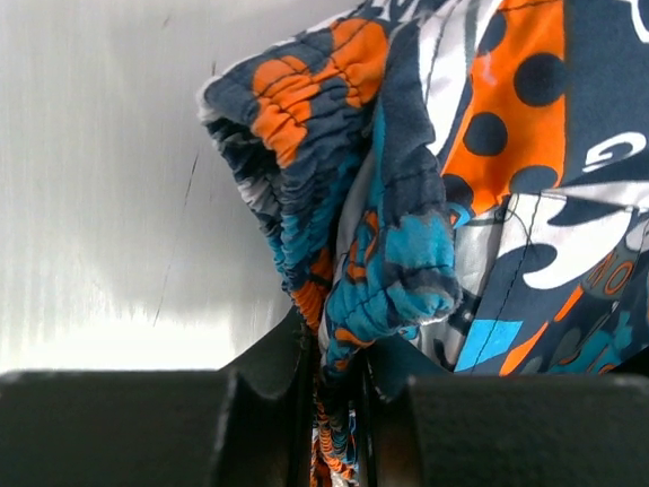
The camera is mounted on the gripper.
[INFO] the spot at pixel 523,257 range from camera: 0.155 m
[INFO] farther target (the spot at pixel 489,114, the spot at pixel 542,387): The spot at pixel 489,114
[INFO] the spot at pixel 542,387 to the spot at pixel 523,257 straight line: 0.128 m
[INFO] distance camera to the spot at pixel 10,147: 0.111 m
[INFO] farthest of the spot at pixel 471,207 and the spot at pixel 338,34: The spot at pixel 471,207
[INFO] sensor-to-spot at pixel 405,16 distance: 0.097 m
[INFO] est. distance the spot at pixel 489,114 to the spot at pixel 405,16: 0.044 m
